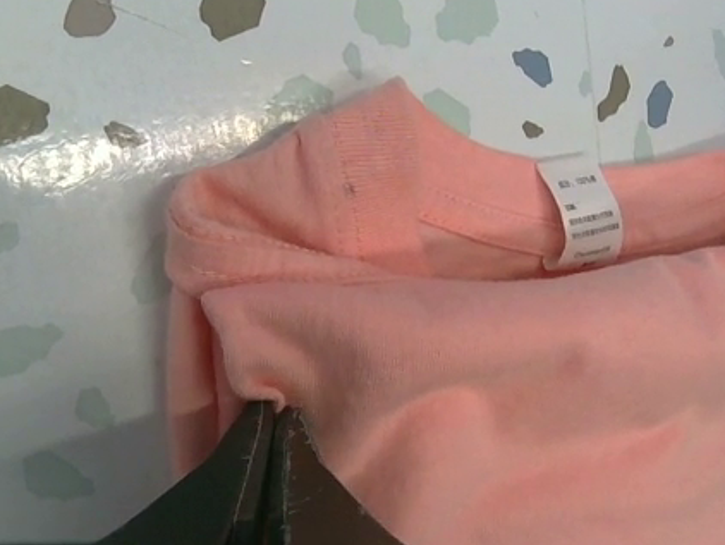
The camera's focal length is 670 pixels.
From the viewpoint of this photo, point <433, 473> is one hundred fifty-five millimetres away.
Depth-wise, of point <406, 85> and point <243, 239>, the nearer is point <243, 239>.
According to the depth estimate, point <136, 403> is one hundred forty-three millimetres from the camera.
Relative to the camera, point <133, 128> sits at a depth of one hundred forty millimetres.
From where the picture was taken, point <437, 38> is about one hundred eighty-one millimetres away.
